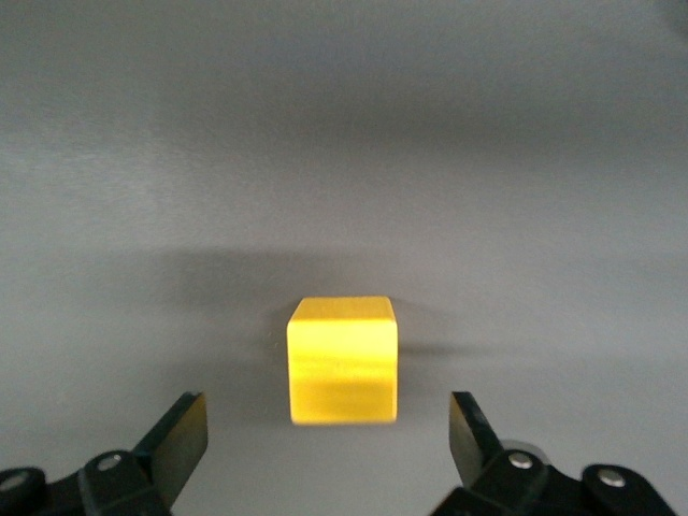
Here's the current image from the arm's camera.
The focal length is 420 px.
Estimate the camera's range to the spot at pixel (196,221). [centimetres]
The camera is 23.3 cm from the spot at pixel (196,221).
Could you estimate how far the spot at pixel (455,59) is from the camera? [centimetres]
21.9 cm or so.
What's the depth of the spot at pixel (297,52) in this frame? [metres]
Its depth is about 0.220 m.
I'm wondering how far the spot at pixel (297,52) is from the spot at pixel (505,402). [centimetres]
That's roughly 23.0 cm.
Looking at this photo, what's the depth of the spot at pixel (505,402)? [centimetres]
About 24.4 cm.
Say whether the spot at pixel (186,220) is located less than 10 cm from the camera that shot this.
No
